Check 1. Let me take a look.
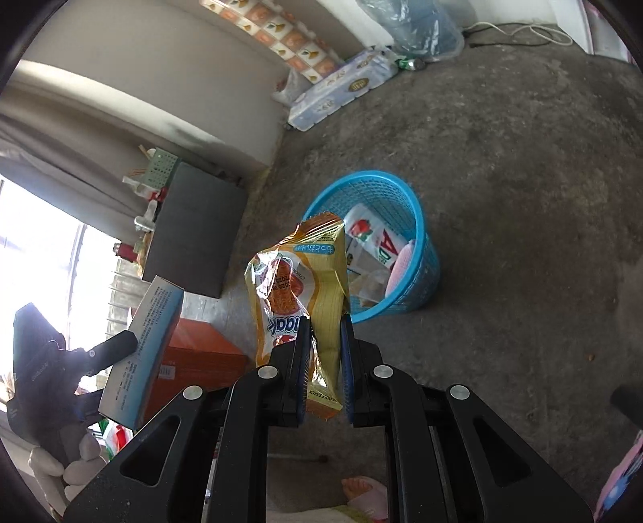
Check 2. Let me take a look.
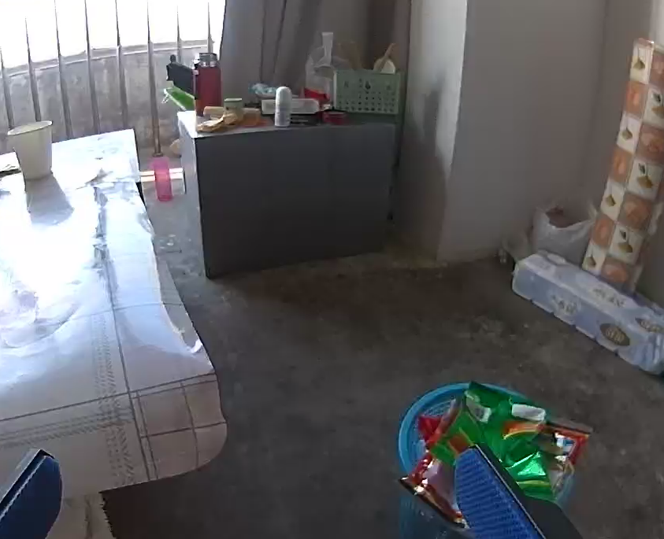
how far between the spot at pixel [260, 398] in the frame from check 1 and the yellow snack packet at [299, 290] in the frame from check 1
7 cm
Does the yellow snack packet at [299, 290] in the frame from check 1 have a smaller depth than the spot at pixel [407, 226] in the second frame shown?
yes
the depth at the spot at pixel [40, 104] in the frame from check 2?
176 cm
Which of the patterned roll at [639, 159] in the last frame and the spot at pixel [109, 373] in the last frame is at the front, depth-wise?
the spot at pixel [109, 373] in the last frame
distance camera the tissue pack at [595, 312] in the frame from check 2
116 cm
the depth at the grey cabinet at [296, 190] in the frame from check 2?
124 cm
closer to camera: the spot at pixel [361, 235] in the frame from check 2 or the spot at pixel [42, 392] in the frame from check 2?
the spot at pixel [42, 392] in the frame from check 2
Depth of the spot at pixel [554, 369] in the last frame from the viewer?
106 cm
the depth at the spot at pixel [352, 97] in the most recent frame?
125 cm
